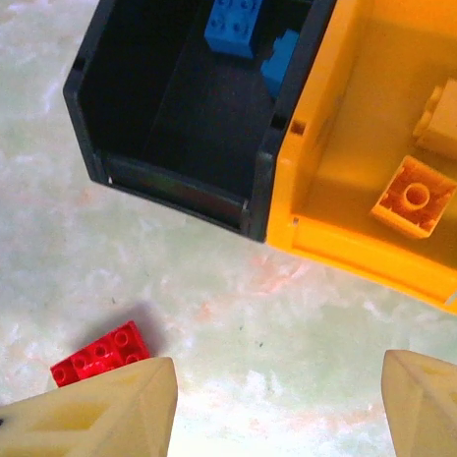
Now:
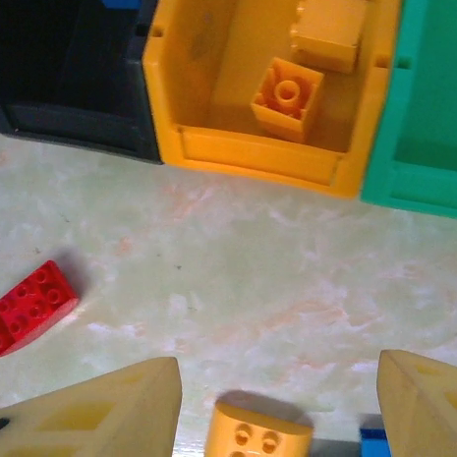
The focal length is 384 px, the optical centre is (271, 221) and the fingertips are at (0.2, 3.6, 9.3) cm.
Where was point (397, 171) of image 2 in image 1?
out of view
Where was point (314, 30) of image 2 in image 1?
[450, 126]
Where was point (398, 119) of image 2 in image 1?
out of view
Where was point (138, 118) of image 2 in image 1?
[251, 201]
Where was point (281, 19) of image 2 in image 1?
[402, 94]
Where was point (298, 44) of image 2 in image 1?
[425, 134]
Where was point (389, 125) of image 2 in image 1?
out of view
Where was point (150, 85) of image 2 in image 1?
[278, 180]
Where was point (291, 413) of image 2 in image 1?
out of view
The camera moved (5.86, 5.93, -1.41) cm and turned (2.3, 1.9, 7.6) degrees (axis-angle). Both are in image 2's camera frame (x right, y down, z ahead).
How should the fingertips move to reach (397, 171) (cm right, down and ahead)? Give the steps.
In image 1: out of view, so can't triangulate
Estimated depth ≈ 20.1 cm
Right of the camera = (x - centre x) · depth / focal length = (397 - 271) · 20.1 / 384 = 6.6 cm
Down from the camera = (y - centre y) · depth / focal length = (171 - 221) · 20.1 / 384 = -2.6 cm
Offset = (right, down, depth) - fingertips = (6.6, -2.6, 20.1) - (0.2, 3.6, 9.3) = (6.4, -6.2, 10.8) cm
Would closing now pinch that exact spot? no
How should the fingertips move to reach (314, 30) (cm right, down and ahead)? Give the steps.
In image 1: (450, 126)
Lens distortion: small
Without the rotation = (450, 126) rotated by (-2.3, -1.9, -7.6) degrees = (420, 122)
Disparity in x = 420 - 314 = 106 px
Pixels from centre = 420 - 271 = 149 px
Depth = (focal length · move right - pixels from centre · move ahead) / disparity = (384 · 5.86 - 149 · (-1.41)) / 106 = (2250.24 - (-210.09)) / 106 = 2460.33 / 106 = 23.2 cm
Right of the camera = (x - centre x) · depth / focal length = (314 - 271) · 23.2 / 384 = 2.6 cm
Down from the camera = (y - centre y) · depth / focal length = (30 - 221) · 23.2 / 384 = -11.5 cm
Offset = (right, down, depth) - fingertips = (2.6, -11.5, 23.2) - (0.2, 3.6, 9.3) = (2.4, -15.1, 13.9) cm
Would closing now pinch that exact spot? no
